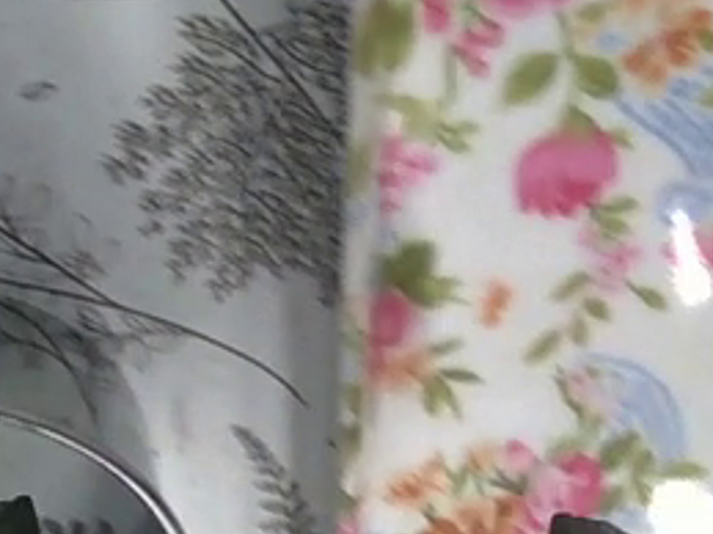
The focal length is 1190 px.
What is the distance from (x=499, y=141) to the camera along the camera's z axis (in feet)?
0.577

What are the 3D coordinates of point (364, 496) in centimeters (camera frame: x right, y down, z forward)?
(0.1, 3.8, 19.4)

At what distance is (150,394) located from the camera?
17.7 centimetres

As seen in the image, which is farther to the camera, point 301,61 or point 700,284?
point 700,284

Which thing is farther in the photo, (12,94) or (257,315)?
(257,315)

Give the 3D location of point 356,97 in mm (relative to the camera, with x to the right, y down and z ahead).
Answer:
(0, -22, 163)

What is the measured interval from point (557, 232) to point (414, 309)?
0.025 m

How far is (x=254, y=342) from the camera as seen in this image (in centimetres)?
17.9

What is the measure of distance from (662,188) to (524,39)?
0.113 feet

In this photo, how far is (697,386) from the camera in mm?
204

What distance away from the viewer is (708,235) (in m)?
0.192

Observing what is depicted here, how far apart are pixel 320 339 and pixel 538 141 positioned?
0.044 metres

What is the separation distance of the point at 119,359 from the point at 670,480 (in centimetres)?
10.1

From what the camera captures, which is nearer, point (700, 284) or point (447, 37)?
point (447, 37)

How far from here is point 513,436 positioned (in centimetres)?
19.8

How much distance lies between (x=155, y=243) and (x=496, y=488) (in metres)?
0.075

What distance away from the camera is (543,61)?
173 millimetres

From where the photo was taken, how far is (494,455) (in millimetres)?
198

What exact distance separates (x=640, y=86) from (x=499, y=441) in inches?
2.40

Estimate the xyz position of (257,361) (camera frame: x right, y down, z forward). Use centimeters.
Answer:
(-1.5, 1.5, 18.0)

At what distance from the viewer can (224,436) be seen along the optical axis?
0.184m
